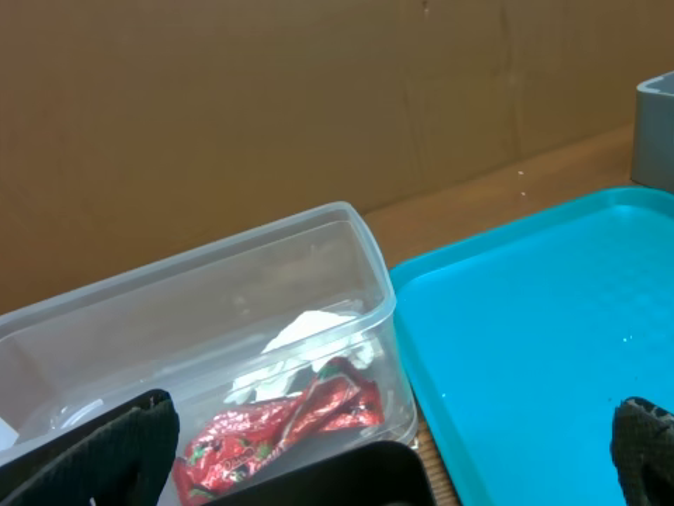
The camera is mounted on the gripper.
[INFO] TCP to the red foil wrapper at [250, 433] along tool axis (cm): 14.1
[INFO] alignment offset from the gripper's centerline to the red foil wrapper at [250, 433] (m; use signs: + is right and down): (-0.094, 0.160)
